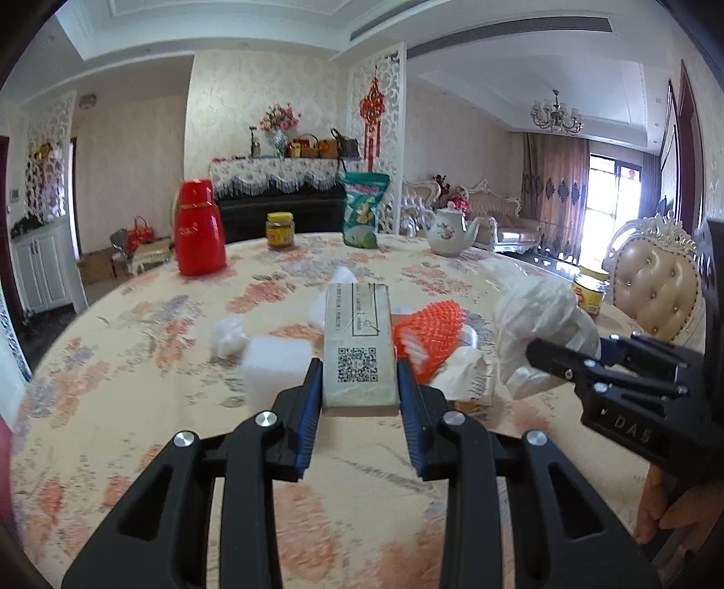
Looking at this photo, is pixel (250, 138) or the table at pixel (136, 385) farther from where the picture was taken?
Pixel (250, 138) is the farther one.
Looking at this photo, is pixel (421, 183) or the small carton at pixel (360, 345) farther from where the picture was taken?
Pixel (421, 183) is the farther one.
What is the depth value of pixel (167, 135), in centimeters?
259.2 centimeters, roughly.
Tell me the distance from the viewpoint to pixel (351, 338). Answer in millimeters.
The depth is 124 millimeters.
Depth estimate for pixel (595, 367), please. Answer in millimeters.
Somewhere near 102 millimeters.
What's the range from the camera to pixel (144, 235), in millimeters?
The camera is 2792 millimeters from pixel (144, 235).
